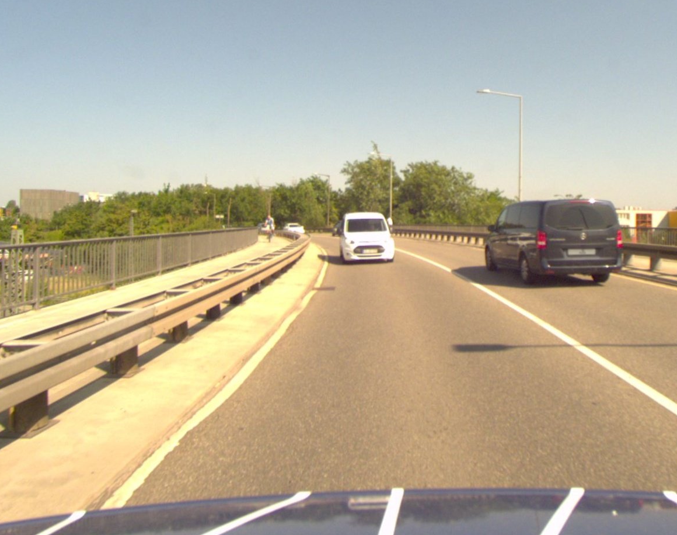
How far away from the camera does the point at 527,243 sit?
10805 millimetres

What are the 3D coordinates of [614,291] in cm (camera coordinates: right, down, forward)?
(571, 51, 1045)

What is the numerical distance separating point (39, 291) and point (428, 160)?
6539 centimetres

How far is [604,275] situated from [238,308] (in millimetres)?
6255

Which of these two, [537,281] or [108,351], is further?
[537,281]

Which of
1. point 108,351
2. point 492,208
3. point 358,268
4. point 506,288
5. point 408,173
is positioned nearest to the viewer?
point 108,351

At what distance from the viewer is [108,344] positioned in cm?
519

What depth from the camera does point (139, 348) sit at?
4.90m

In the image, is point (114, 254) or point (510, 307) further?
point (114, 254)

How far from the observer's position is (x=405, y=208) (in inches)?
2247

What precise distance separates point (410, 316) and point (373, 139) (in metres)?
58.7

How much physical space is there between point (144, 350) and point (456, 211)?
5986cm

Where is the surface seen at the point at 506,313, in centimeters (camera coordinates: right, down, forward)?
(284, 78, 871)

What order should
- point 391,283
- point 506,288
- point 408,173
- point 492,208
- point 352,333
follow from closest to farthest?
point 352,333 → point 506,288 → point 391,283 → point 492,208 → point 408,173

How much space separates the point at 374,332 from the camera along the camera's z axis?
7904 mm

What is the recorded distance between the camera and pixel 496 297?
1043cm

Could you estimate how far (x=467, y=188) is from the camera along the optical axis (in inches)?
2313

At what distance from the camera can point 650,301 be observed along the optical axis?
9.20m

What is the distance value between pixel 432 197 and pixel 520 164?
2913 centimetres

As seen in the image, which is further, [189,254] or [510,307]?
[189,254]

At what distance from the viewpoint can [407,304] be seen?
10.1m

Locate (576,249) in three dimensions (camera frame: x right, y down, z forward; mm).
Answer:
(4203, -301, 8893)

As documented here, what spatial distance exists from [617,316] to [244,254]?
17.2m
